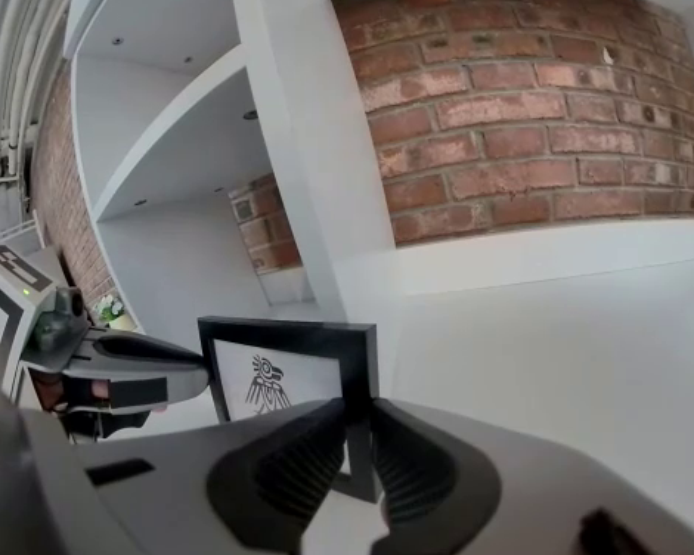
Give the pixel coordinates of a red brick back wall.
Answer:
(532, 107)

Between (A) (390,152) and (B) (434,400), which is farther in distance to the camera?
(A) (390,152)

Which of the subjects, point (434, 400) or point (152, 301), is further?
point (152, 301)

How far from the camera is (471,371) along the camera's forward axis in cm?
17.7

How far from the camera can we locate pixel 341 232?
0.128 meters

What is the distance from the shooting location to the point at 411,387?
0.183 metres

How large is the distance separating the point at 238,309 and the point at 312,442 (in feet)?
1.125

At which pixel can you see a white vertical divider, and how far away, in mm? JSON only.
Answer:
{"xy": [301, 163], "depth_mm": 94}

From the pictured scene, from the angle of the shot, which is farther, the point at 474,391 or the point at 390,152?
the point at 390,152

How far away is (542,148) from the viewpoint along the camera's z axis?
0.271 metres

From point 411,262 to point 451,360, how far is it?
17.0 centimetres

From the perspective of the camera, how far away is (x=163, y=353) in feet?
0.516

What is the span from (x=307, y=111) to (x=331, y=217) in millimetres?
60

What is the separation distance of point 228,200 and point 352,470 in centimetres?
43.1

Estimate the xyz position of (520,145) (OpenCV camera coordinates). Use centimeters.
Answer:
(28.5, -22.7, 28.3)

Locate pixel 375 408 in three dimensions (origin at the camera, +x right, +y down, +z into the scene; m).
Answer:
(0.013, 0.064, 0.098)

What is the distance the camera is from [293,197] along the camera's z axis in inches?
3.87

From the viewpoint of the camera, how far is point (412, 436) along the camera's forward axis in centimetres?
6.8

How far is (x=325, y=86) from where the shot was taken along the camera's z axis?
14.4cm
